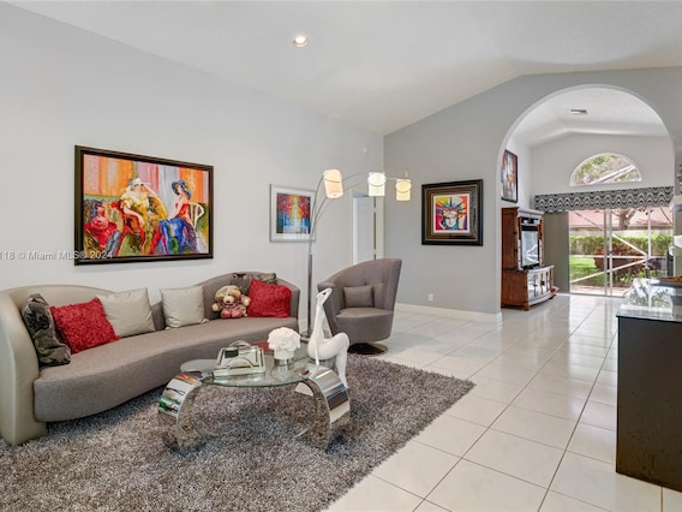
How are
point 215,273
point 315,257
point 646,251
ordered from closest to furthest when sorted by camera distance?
point 215,273
point 315,257
point 646,251

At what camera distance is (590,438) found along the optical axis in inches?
96.5

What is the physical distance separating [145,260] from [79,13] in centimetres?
210

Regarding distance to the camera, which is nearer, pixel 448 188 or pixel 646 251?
pixel 448 188

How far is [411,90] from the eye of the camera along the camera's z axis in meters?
5.32

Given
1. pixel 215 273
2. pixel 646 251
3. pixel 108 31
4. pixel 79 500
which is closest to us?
pixel 79 500

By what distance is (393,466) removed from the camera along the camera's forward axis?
7.05 ft

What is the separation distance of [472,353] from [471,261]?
204cm

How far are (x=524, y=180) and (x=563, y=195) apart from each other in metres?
0.87

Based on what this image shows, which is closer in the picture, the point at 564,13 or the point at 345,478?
the point at 345,478

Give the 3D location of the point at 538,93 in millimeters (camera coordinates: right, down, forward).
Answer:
(2673, -2201, 5197)

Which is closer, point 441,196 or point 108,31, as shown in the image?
point 108,31

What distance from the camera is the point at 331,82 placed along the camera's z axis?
479 centimetres

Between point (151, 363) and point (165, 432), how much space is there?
0.64 m

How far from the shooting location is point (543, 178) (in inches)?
348

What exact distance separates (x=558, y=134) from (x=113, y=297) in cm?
875

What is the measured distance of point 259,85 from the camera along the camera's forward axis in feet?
15.2

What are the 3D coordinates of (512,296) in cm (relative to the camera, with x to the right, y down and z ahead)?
(311, 73, 698)

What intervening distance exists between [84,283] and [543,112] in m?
7.23

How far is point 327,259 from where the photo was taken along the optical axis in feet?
18.8

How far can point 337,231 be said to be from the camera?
589 centimetres

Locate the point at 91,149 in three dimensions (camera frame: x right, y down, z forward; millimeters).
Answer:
(-2152, -919, 3346)

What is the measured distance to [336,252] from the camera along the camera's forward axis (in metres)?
5.88
